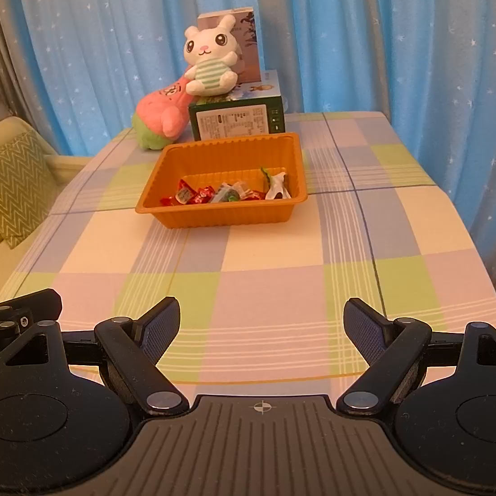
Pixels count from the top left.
Tell me the width of the orange tray in the real world.
A: 166 millimeters
B: 273 millimeters
Answer:
B: 273 millimeters
Between the green zigzag-patterned cushion located at x=11, y=188 and the white plush rabbit located at x=211, y=48, how far is it?
A: 591 millimeters
B: 1878 millimeters
C: 332 millimeters
D: 1054 millimeters
Answer:
D: 1054 millimeters
